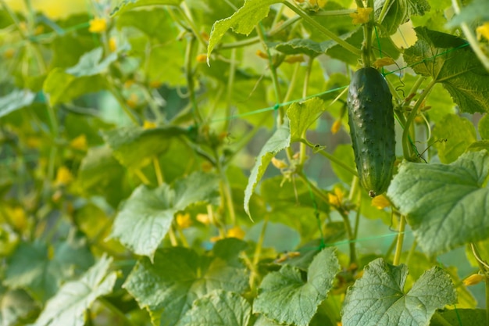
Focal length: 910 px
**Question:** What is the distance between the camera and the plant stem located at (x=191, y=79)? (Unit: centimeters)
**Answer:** 117.9 cm.

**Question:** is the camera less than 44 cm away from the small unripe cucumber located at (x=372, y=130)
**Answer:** No.

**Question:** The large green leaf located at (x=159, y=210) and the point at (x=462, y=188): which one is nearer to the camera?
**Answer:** The point at (x=462, y=188).

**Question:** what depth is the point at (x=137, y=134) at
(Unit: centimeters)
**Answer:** 116.3 cm.

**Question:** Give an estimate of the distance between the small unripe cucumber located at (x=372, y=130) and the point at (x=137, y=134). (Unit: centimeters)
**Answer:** 40.9 cm.

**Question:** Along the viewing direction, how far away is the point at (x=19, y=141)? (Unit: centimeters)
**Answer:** 154.1 cm.

